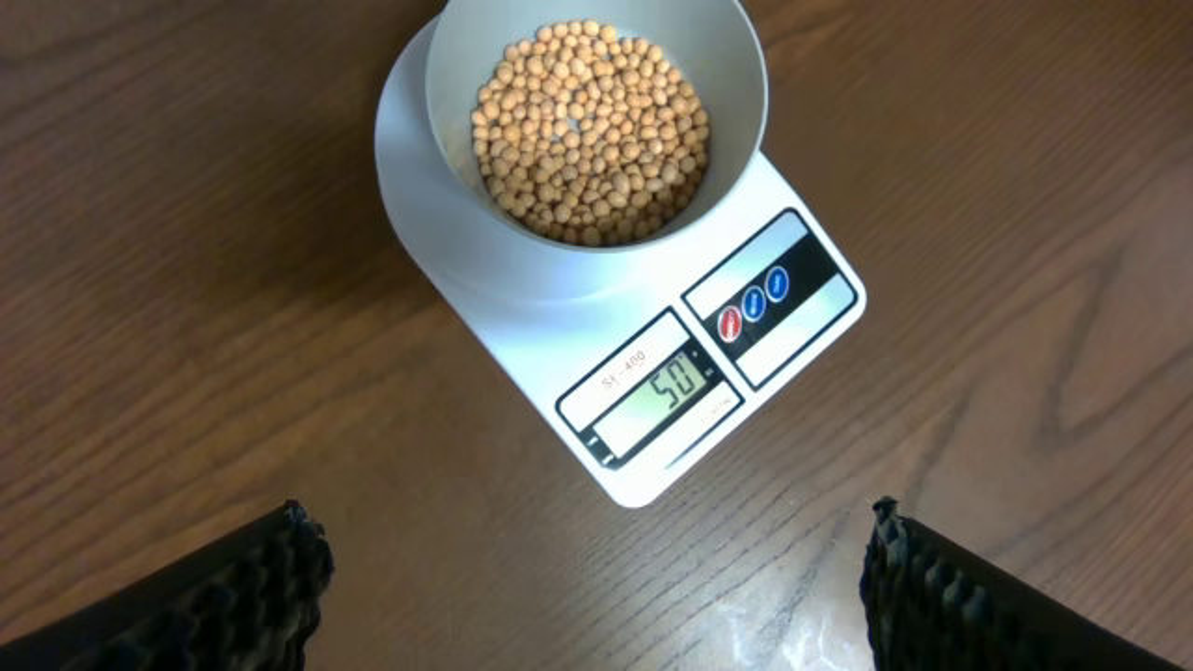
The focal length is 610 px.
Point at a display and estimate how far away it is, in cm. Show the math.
Position in the image: (664, 392)
Edges: (606, 443), (695, 366)
Size in the image = √((695 − 606)² + (443 − 366)²) = 118 px
Actual size ≈ 5.1 cm
Depth = focal length × actual size / size in the image = 610 × 5.1 / 118 = 26.4 cm
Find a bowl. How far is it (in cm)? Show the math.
Position in the image: (701, 30)
Edges: (433, 126), (763, 126)
Size in the image = 763 − 433 = 330 px
Actual size ≈ 11.6 cm
Depth = focal length × actual size / size in the image = 610 × 11.6 / 330 = 21.4 cm
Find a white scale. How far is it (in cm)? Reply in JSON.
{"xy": [647, 338], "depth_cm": 26.5}
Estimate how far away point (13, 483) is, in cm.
26.0
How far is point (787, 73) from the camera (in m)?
0.304
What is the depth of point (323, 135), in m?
0.284
